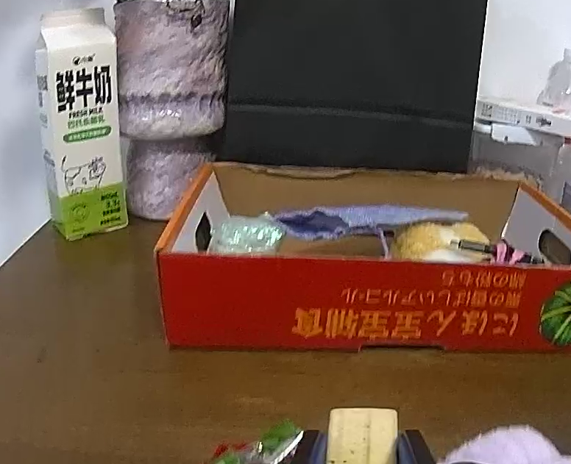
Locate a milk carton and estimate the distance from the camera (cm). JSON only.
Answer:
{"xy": [80, 128], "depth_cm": 51.2}

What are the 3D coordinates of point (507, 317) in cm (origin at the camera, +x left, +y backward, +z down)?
(-14.8, -34.4, 5.5)

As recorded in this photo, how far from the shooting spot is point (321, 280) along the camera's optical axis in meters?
0.334

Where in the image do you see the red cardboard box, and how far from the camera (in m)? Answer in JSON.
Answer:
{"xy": [388, 313], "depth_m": 0.343}

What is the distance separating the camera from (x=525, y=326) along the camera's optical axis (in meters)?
0.346

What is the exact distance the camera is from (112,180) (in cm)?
55.1

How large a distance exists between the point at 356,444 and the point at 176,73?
461mm

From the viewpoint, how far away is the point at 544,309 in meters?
0.341

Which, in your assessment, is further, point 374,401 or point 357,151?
point 357,151

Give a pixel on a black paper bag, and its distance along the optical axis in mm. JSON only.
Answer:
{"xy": [357, 47], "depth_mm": 524}

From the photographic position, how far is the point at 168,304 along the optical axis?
0.344 metres

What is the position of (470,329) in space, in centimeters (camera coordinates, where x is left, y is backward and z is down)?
(-12.3, -34.8, 6.4)

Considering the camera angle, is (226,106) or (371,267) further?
(226,106)

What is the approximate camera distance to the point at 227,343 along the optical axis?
0.356 meters

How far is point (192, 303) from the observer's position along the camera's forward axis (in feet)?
1.128

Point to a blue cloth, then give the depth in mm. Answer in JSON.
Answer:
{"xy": [343, 220], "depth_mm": 378}

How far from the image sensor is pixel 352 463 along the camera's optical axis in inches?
5.16

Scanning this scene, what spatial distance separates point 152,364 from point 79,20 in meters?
0.366

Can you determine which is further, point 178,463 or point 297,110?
point 297,110

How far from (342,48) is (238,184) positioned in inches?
6.72

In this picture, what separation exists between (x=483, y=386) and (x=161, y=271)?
8.50 inches

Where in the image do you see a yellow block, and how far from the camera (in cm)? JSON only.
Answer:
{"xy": [361, 453], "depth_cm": 13.4}
